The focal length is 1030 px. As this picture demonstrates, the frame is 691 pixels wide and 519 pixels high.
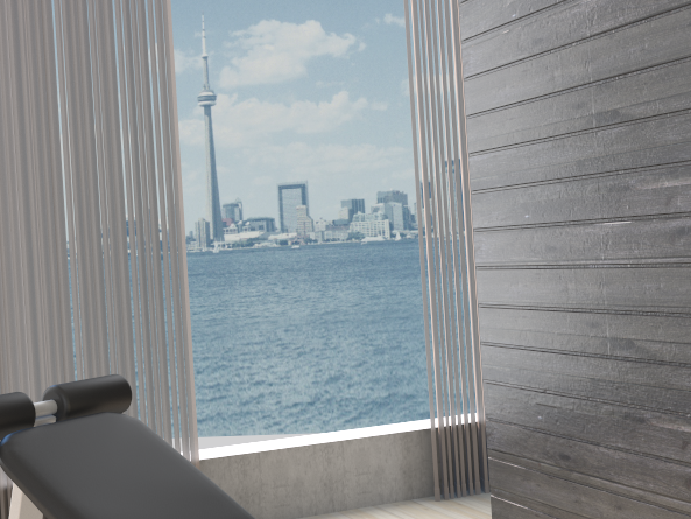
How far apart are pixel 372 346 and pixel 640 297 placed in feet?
98.8

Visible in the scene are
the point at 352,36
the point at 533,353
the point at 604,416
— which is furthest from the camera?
the point at 352,36

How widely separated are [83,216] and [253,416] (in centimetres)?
3027

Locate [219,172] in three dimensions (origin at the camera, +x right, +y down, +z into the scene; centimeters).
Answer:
(-406, -282, 3310)

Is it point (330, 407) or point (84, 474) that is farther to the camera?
point (330, 407)

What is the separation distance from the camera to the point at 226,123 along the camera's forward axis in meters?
33.1

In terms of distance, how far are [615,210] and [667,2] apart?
56 cm

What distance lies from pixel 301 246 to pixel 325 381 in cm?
437

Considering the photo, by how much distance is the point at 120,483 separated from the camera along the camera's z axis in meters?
1.80

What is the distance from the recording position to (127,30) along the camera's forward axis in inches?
137

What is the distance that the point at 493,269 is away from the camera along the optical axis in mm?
3415

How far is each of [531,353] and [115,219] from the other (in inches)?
56.8

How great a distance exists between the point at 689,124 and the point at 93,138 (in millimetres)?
1890

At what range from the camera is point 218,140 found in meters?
33.1

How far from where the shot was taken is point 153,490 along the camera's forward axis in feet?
5.98

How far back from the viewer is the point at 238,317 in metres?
33.1

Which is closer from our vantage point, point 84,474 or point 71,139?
point 84,474

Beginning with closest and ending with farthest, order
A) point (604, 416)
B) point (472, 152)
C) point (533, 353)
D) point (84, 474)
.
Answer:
point (84, 474) → point (604, 416) → point (533, 353) → point (472, 152)

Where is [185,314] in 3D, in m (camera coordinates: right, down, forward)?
(-0.55, 0.19, 3.54)

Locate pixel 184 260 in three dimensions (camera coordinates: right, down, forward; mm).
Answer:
(-560, 4, 3565)

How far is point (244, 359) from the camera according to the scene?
3315cm

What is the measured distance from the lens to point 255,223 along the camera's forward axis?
33042mm

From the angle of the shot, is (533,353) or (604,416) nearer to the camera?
(604,416)
